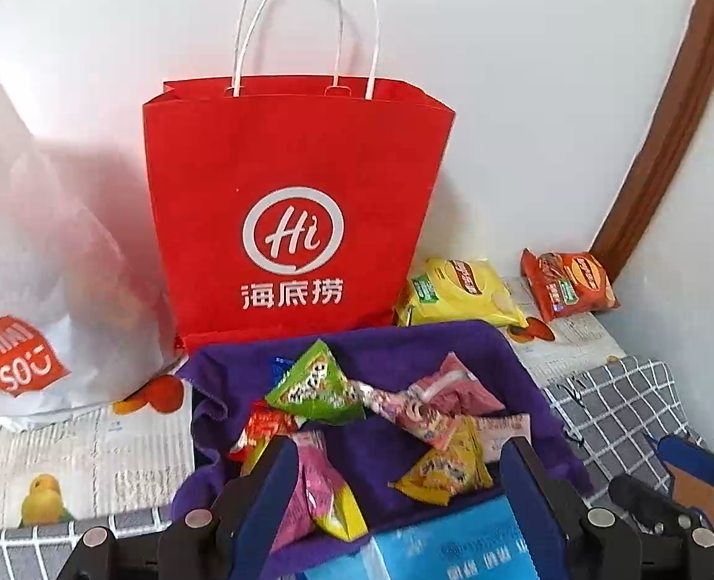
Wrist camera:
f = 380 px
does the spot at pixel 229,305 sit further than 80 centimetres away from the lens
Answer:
No.
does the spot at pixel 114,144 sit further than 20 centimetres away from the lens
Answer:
Yes.
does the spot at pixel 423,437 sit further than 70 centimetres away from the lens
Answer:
No.
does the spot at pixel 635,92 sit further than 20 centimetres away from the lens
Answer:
Yes.
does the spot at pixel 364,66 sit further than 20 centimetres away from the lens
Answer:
Yes.
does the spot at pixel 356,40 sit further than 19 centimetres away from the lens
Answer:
Yes.
